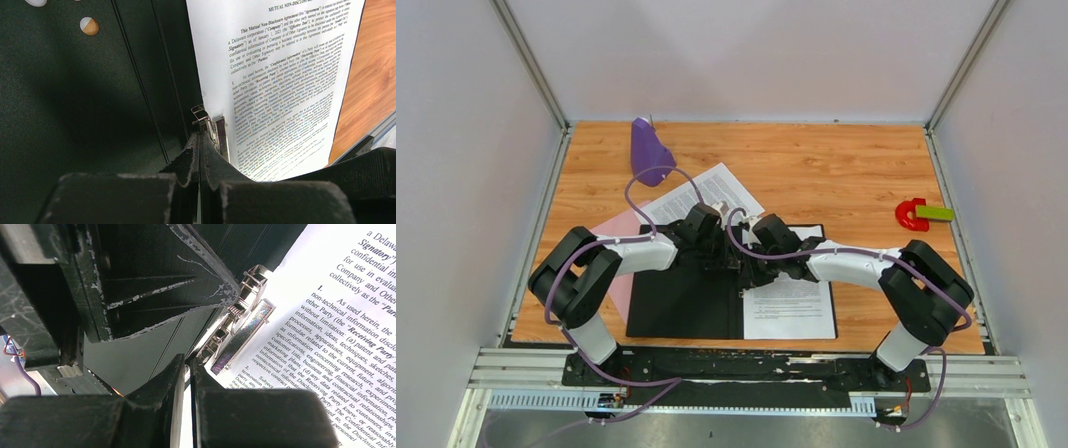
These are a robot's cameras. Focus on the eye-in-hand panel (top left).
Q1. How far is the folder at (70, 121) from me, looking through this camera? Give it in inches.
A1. 4.0

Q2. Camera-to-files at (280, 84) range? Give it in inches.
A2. 7.4

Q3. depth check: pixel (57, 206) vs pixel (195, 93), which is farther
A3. pixel (195, 93)

